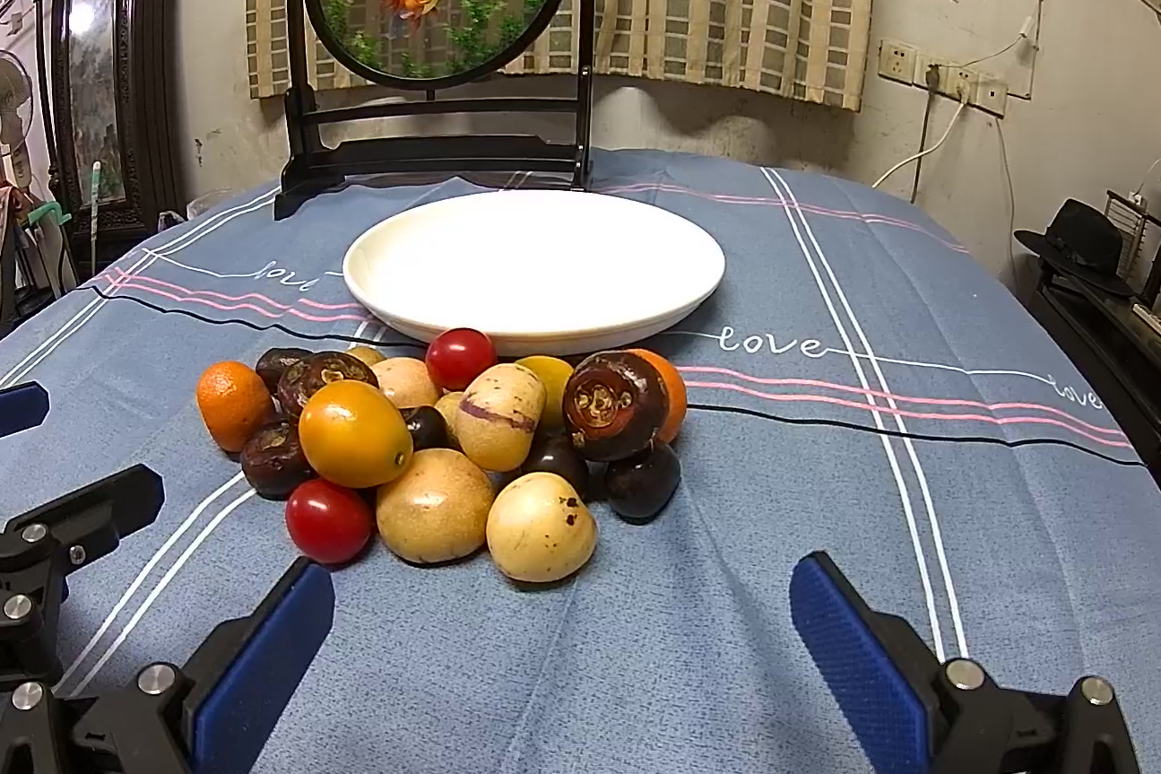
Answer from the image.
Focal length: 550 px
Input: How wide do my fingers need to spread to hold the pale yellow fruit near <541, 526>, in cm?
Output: 3.6 cm, roughly.
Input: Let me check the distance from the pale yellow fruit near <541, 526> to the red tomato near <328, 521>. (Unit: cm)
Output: About 7.7 cm, straight-line.
